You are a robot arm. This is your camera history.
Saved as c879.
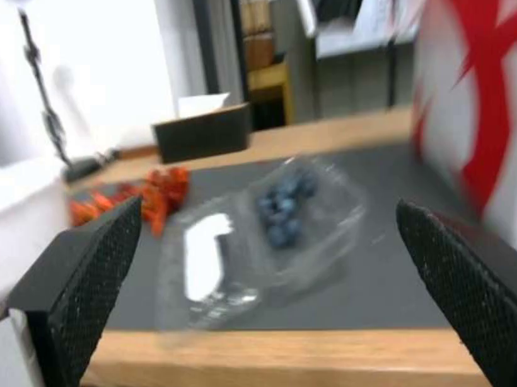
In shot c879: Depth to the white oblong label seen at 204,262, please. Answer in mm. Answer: 316 mm
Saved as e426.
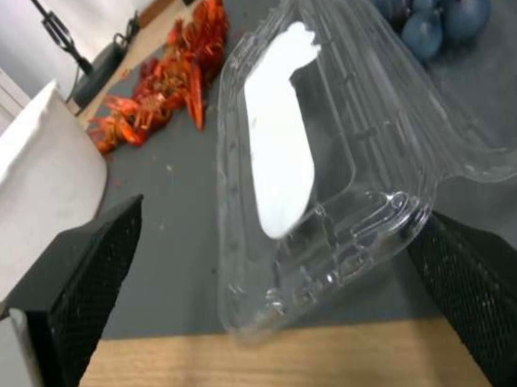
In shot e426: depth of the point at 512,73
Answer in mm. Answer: 144 mm
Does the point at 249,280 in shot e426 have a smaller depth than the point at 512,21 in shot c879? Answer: yes
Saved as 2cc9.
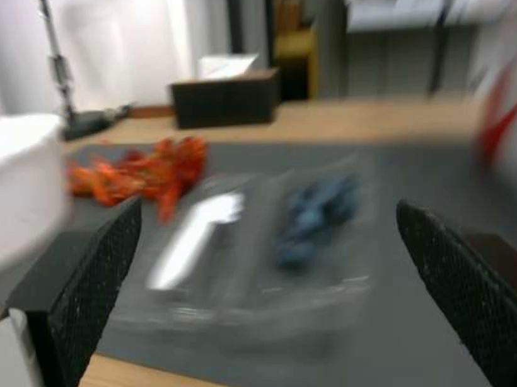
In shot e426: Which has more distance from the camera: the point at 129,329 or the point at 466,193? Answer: the point at 129,329
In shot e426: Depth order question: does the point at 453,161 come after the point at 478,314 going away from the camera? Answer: yes
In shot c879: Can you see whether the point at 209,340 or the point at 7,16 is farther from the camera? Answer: the point at 7,16
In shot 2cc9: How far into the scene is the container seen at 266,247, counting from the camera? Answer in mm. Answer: 316 mm
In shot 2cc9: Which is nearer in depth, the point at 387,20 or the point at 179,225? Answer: the point at 179,225
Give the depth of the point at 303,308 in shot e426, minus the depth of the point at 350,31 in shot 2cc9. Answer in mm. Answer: -2292 mm
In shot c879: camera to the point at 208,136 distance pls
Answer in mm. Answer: 732 mm
